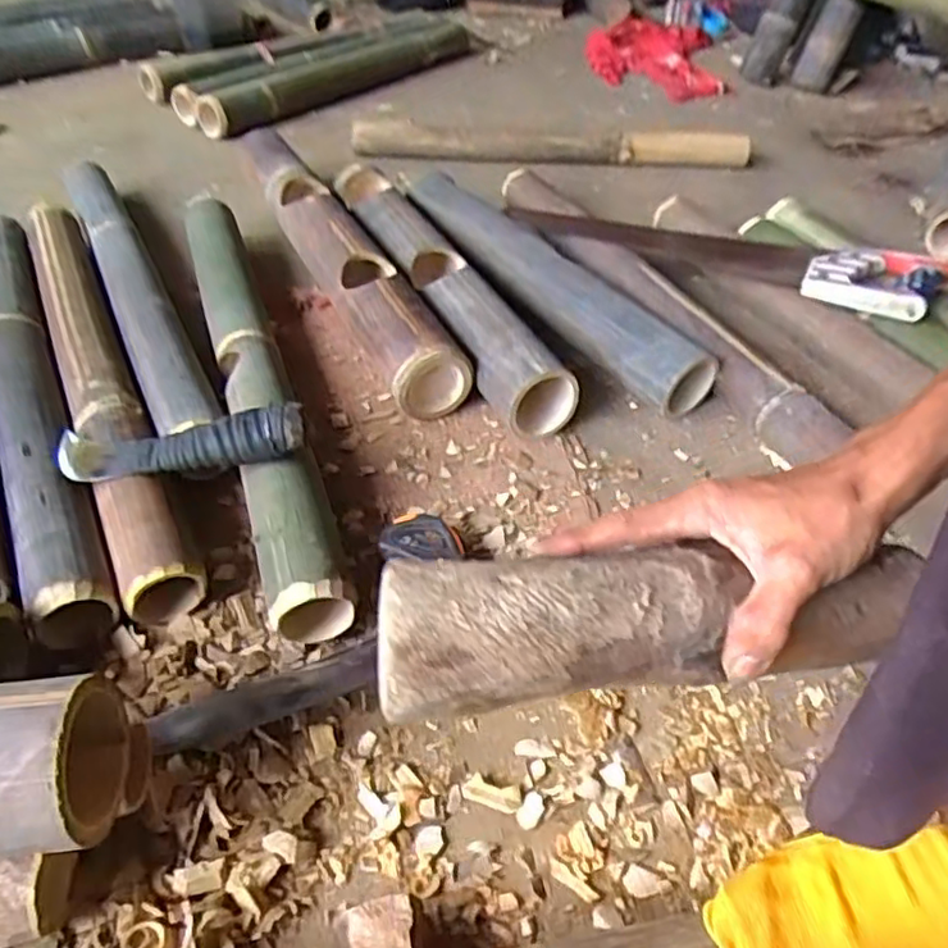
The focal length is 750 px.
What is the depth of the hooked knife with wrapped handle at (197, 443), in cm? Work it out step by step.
Opposite edges: (57, 460), (305, 429)
Physical span ≈ 19.8 cm
Apparent span = √((305 − 57)² + (460 − 429)²) = 250 px
Distance from the camera = focal length × physical span ÷ apparent span = 750 × 19.8 ÷ 250 = 59.4 cm
